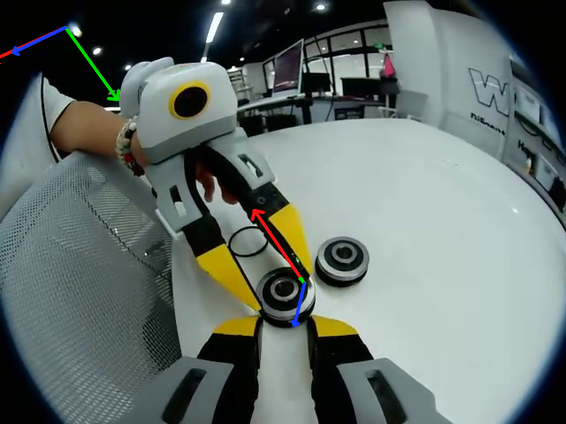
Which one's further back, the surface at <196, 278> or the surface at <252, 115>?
Ranking the surface at <196, 278> and the surface at <252, 115> by depth, the farther comes out as the surface at <252, 115>.
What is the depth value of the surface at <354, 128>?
The range from the camera to the surface at <354, 128> is 52.7 centimeters.
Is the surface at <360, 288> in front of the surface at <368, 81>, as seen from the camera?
Yes.
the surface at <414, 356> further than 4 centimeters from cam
Yes.
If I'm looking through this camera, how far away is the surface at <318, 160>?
In camera coordinates, the surface at <318, 160> has a depth of 33.1 centimeters.
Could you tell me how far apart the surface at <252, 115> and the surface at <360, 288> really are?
Measured in 3D, the distance from the surface at <252, 115> to the surface at <360, 288> is 360.5 centimeters.
